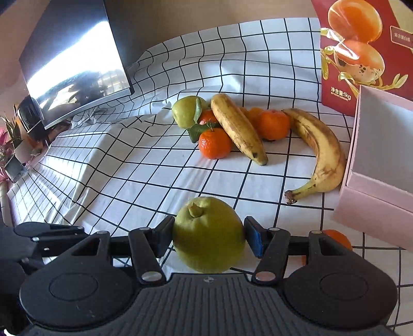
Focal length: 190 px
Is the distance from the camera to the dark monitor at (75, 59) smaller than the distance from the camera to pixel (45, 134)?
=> yes
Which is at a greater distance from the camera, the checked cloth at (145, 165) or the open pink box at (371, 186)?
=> the checked cloth
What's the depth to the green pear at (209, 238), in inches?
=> 4.3 in
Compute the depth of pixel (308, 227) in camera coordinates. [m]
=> 0.163 m
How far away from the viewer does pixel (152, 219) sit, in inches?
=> 9.0 in
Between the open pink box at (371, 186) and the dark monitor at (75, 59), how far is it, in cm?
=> 61.1 cm
